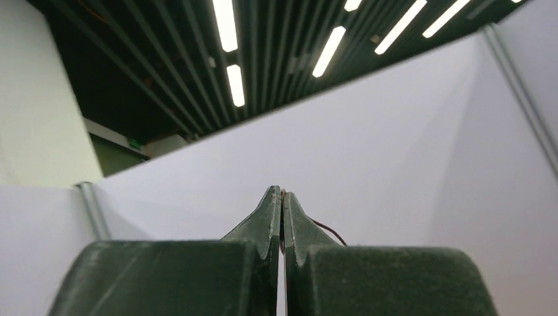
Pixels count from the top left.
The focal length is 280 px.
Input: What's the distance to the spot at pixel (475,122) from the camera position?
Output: 811 millimetres
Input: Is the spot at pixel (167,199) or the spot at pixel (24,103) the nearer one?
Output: The spot at pixel (167,199)
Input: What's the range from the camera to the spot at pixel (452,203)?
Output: 776 millimetres
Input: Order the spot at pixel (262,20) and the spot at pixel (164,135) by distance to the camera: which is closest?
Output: The spot at pixel (262,20)
